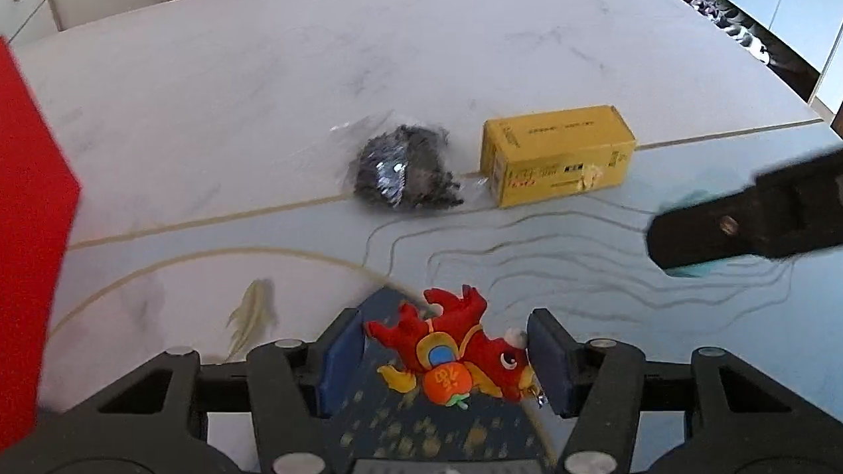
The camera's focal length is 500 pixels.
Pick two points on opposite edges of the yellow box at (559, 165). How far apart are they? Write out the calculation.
Actual size ≈ 4.1 cm
Endpoints: (550, 112), (565, 195)
Apparent size = √((565 - 550)² + (195 - 112)²) = 84 px
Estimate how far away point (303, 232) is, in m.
0.223
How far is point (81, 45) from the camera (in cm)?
35.7
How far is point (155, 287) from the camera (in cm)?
19.7
